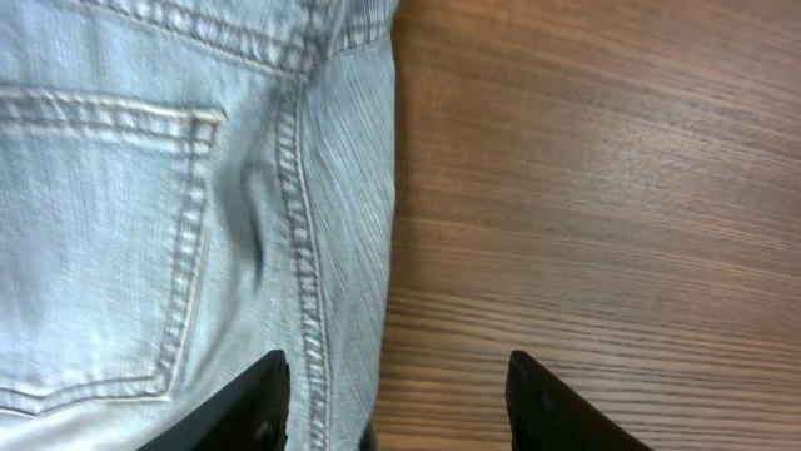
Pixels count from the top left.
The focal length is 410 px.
Does the denim lie left or right of the jaws?
A) left
B) right
-> A
How far in the gripper's pointing direction does the denim lie beyond the fingertips?
A) 9.5 cm
B) 14.3 cm
-> A
